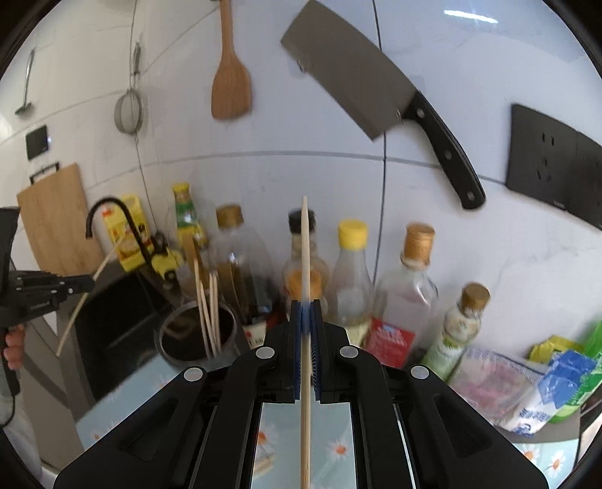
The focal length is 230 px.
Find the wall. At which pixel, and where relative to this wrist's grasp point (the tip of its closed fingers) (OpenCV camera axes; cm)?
[263,124], offset (-5.2, -21.2, 15.9)

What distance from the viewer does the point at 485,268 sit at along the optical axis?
0.204 metres

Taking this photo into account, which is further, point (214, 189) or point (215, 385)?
point (214, 189)

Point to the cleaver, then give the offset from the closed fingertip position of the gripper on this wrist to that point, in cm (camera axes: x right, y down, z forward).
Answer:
(345, 72), offset (4.7, -22.4, 5.8)

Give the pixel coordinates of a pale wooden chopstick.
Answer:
(305, 339)

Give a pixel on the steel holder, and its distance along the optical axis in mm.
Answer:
[169, 339], 237 mm

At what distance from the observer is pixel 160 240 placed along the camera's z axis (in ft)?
2.195

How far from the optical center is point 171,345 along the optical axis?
0.773 feet

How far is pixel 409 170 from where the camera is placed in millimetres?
216

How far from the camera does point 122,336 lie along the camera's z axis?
1.971 feet

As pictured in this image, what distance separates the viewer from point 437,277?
246 millimetres

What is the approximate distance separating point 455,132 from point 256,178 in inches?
11.13

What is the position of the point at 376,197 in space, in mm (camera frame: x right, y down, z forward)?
(88, -61, 252)

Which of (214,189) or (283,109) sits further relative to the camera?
(214,189)

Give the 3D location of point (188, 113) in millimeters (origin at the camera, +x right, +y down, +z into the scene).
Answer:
(-222, -273, 364)

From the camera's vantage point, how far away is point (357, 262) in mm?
247

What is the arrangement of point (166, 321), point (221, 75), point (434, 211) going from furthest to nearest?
point (221, 75), point (166, 321), point (434, 211)

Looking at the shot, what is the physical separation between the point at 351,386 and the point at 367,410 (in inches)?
0.67

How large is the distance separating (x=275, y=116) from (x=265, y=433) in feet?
1.443

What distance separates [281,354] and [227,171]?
1.195 feet

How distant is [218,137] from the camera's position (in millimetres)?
351
